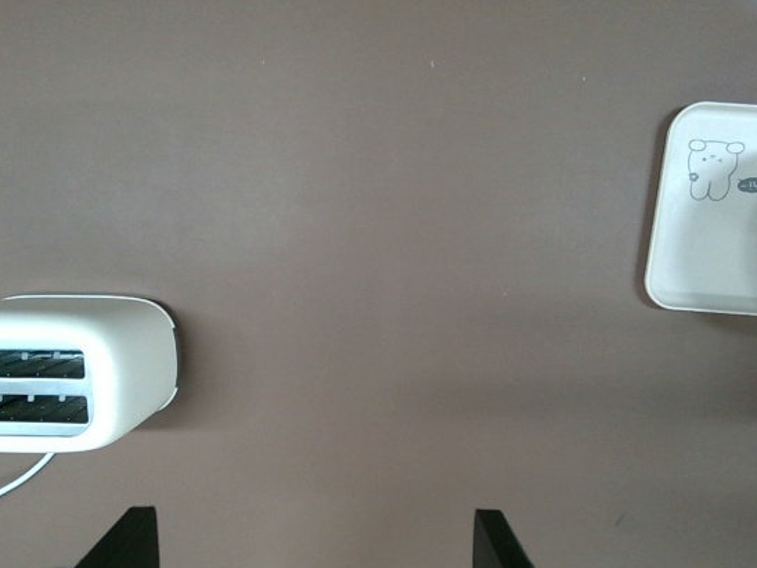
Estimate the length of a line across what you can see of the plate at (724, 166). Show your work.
Actual size ≈ 22.3 cm
Edges: (715, 312), (729, 105)
Apparent size = √((729 − 715)² + (312 − 105)²) = 207 px
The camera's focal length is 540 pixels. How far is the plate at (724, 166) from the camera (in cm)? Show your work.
Depth = focal length × actual size / apparent size = 540 × 22.3 / 207 = 58.2 cm
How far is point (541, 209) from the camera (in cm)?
59.5
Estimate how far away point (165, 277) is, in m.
0.62
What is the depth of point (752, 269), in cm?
59.6
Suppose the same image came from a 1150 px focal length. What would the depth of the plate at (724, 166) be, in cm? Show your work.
Depth = focal length × actual size / apparent size = 1150 × 22.3 / 207 = 123.9 cm
